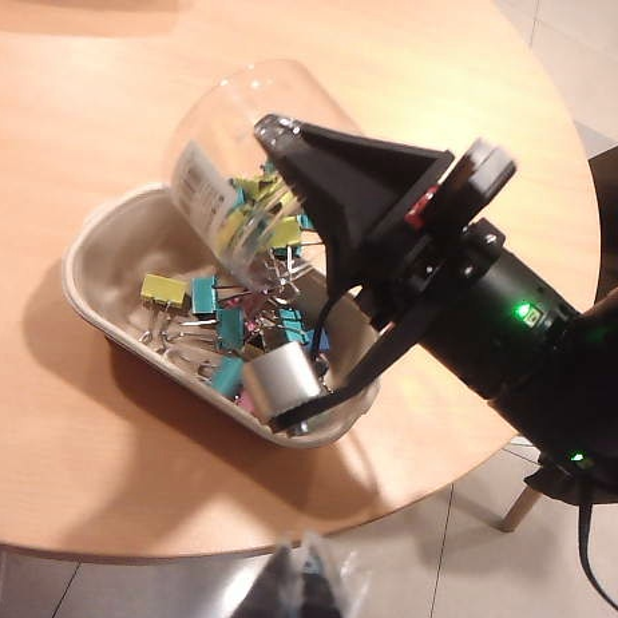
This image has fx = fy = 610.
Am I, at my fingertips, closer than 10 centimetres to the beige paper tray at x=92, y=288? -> no
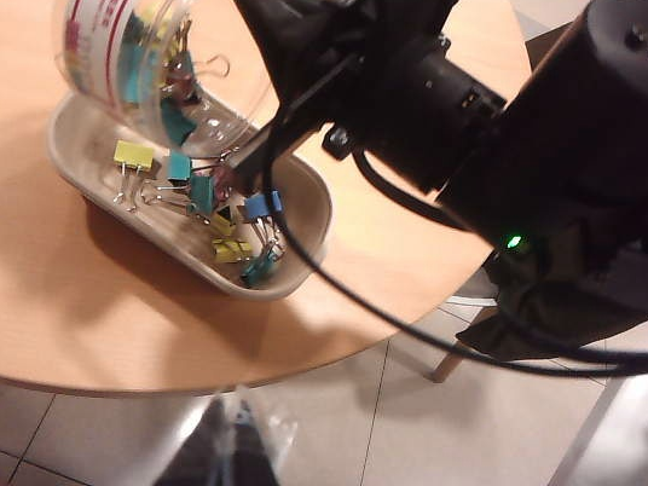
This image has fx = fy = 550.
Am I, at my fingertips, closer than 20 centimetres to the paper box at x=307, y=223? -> no
